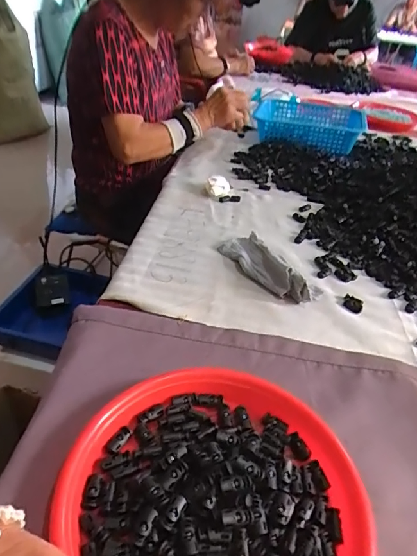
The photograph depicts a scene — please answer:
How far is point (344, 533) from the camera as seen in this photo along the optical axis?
353mm

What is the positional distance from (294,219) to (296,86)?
1239 mm

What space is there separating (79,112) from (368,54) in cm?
207.4

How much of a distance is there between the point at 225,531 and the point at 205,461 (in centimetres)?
5.8

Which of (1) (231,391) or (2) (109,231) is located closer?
(1) (231,391)

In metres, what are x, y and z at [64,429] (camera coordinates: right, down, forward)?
(-0.140, 0.147, 0.403)

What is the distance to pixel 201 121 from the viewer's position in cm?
95.7

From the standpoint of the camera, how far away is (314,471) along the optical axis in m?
0.39

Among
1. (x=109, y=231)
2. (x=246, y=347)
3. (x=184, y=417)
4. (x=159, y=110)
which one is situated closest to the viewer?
(x=184, y=417)

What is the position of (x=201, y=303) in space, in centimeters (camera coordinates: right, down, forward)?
(-1.0, 3.5, 57.8)

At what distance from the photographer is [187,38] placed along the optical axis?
5.333 ft

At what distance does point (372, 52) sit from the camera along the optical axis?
2.33 m

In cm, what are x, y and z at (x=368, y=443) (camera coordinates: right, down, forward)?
(16.5, 17.1, 42.6)

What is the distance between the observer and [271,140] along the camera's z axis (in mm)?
1120

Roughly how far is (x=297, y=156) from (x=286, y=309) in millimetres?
570

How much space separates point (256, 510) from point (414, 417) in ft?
0.70

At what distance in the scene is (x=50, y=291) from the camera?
95.1 centimetres

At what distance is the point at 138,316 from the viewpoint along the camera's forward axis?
1.770 feet

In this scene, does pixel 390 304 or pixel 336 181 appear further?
pixel 336 181

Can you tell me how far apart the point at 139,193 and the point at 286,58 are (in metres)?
1.37

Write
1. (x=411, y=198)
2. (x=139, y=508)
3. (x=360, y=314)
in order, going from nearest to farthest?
(x=139, y=508) → (x=360, y=314) → (x=411, y=198)

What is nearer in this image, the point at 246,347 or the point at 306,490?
the point at 306,490

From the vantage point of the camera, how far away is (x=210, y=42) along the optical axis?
5.737ft
